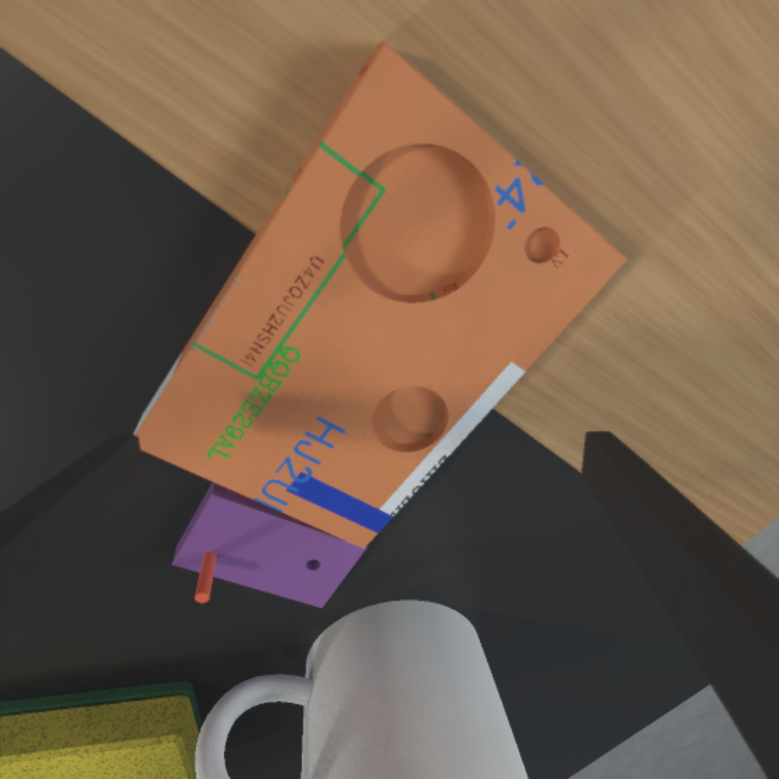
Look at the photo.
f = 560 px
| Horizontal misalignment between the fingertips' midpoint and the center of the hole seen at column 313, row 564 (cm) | 9 |
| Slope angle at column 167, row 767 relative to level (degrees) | 0 |
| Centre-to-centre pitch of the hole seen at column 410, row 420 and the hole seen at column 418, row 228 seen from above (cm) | 6 |
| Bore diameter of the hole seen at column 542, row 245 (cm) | 1 |
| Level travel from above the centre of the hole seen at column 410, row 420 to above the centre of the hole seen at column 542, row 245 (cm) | 6 |
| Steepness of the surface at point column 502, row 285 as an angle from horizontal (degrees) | 0 |
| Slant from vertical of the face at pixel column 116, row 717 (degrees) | 0 |
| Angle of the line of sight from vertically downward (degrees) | 31 |
